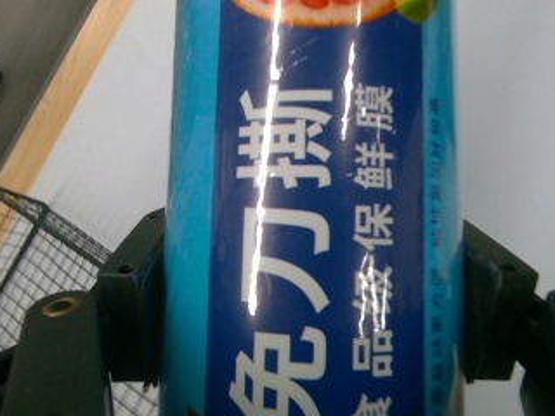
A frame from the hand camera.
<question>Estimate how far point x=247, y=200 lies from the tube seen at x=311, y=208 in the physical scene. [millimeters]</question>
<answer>11 mm</answer>
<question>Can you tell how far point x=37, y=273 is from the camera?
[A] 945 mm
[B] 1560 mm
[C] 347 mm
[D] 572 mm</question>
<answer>C</answer>
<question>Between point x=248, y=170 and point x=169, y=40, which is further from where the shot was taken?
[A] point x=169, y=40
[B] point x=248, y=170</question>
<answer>A</answer>
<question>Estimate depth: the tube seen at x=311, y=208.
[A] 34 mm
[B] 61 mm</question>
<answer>B</answer>
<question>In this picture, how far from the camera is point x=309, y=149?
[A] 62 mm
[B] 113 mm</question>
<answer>A</answer>
